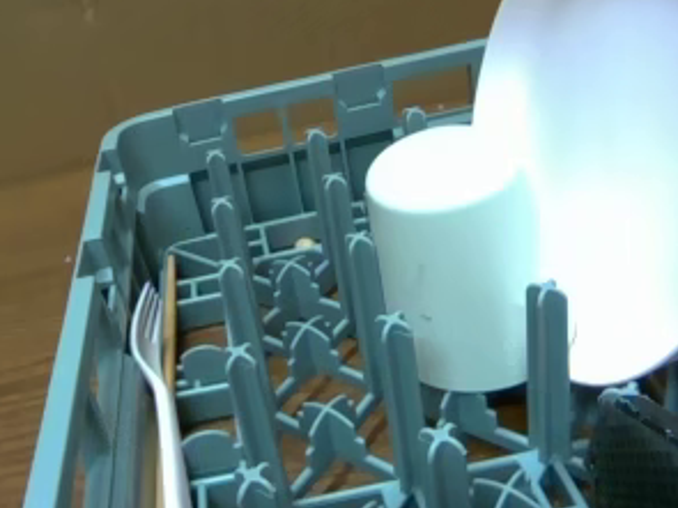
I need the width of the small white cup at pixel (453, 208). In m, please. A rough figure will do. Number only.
0.06
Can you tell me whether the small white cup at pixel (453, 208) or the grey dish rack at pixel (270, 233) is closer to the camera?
small white cup
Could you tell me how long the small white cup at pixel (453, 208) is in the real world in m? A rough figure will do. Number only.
0.10
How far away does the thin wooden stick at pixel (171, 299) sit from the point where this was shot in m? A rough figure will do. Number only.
0.41
